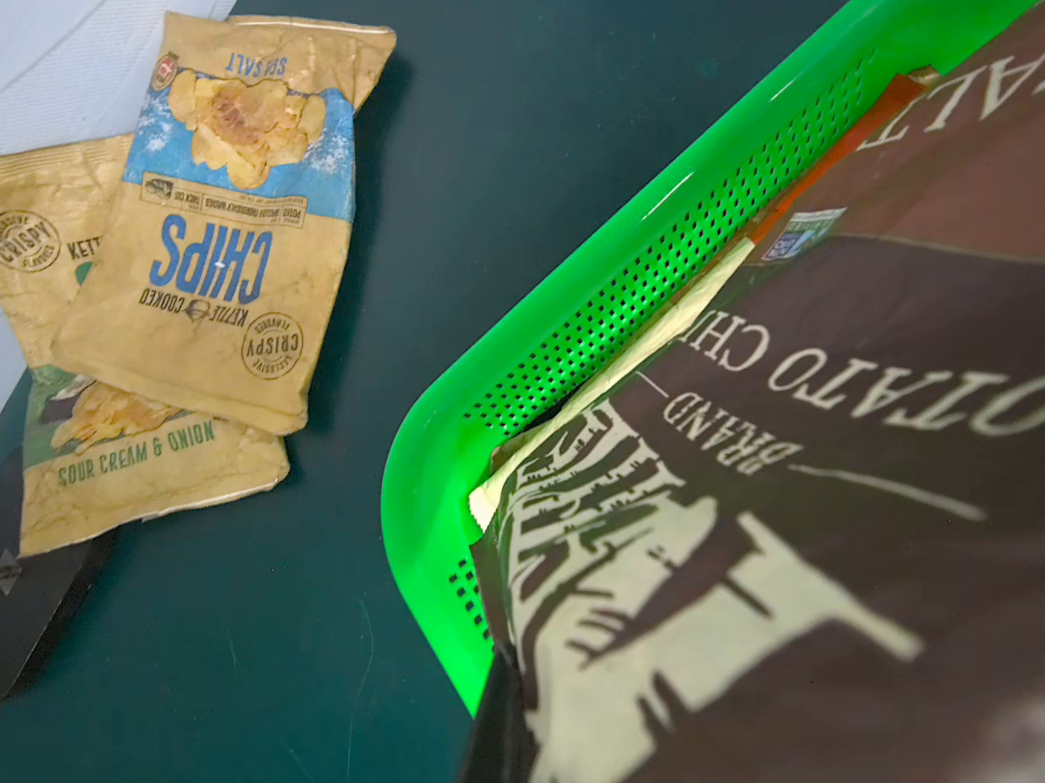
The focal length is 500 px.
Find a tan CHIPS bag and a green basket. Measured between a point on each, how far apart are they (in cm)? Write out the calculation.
Tan CHIPS bag: at (195, 324), depth ≈ 35.1 cm
Green basket: at (920, 20), depth ≈ 21.1 cm
Gap in the image plane ≈ 41.4 cm
Depth gap = 35.1 − 21.1 = 14.0 cm
Total distance = √(gap in the image plane² + depth gap²) = √(41.4² + 14.0²) = 43.7 cm
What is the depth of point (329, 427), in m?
0.35
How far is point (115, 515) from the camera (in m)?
0.35
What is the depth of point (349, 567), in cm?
34.4
